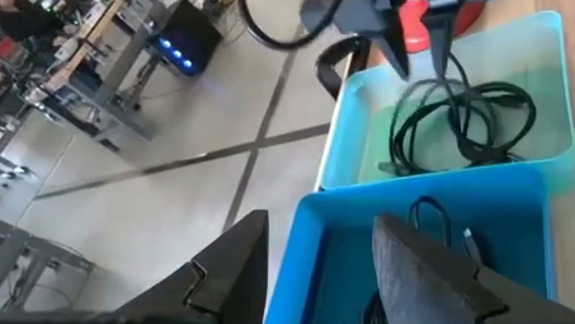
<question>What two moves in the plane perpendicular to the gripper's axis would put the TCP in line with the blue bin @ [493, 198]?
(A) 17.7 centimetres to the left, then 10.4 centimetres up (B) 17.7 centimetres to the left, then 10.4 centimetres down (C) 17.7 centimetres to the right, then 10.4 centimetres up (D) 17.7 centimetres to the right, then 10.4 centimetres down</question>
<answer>(D)</answer>
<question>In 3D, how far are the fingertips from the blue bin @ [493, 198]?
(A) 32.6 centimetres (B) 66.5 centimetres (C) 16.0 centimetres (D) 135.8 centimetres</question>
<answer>(A)</answer>
